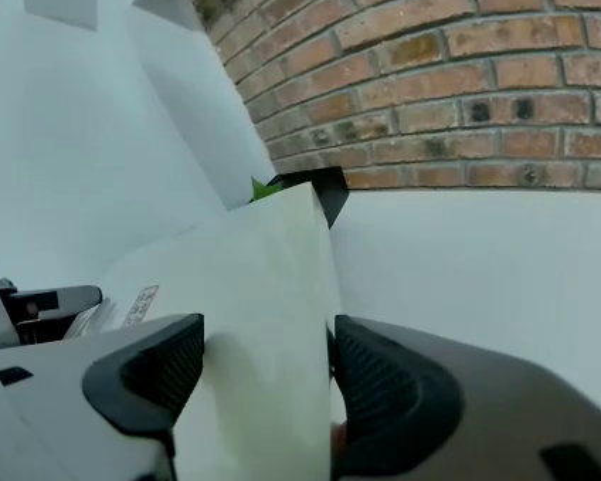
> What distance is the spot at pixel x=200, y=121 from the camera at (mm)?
The spot at pixel x=200, y=121 is at a depth of 447 mm.
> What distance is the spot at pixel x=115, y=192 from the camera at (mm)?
The spot at pixel x=115, y=192 is at a depth of 349 mm.
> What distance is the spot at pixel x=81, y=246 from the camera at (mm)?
The spot at pixel x=81, y=246 is at a depth of 322 mm.
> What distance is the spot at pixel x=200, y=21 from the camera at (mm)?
The spot at pixel x=200, y=21 is at a depth of 357 mm.
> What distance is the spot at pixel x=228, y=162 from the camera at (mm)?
The spot at pixel x=228, y=162 is at a depth of 530 mm.
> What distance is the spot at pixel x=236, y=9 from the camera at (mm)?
The spot at pixel x=236, y=9 is at a depth of 311 mm.
